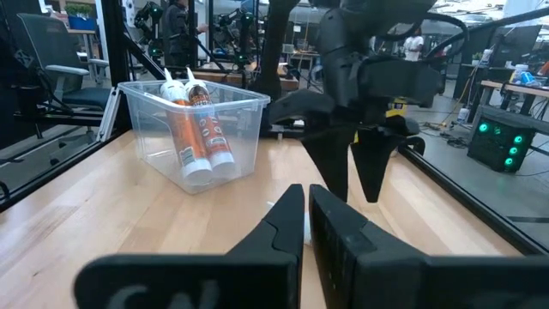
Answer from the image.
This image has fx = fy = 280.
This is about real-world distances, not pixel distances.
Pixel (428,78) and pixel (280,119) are 13.6 cm apart.
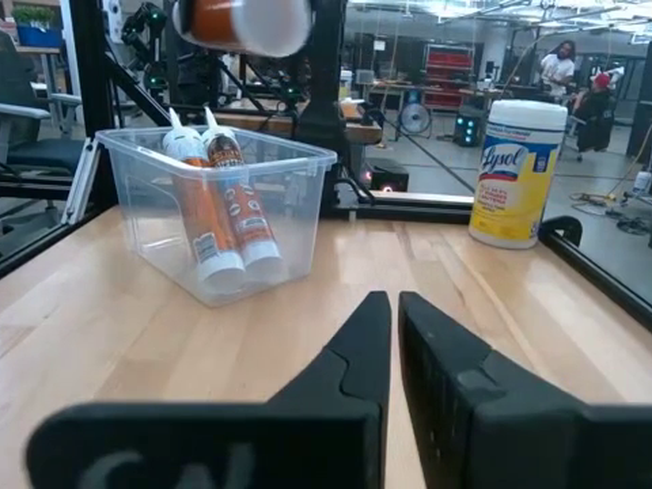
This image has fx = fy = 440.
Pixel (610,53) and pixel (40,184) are 489.1 cm apart.
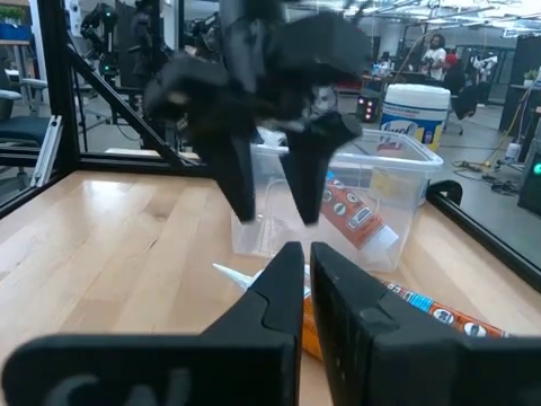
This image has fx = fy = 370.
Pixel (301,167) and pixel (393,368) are 24.5 cm apart.
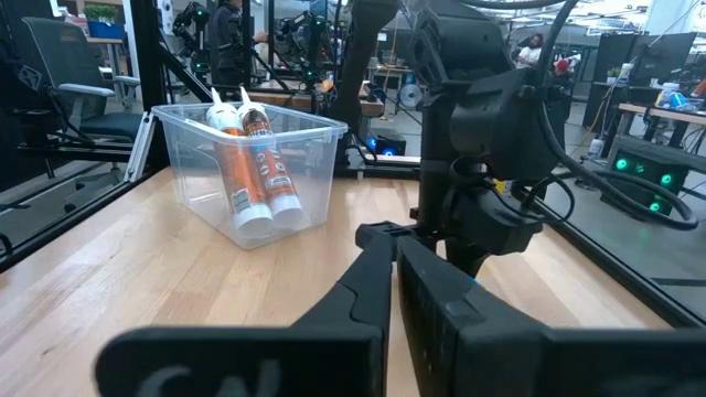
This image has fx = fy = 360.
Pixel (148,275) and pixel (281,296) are 15.4 cm apart.
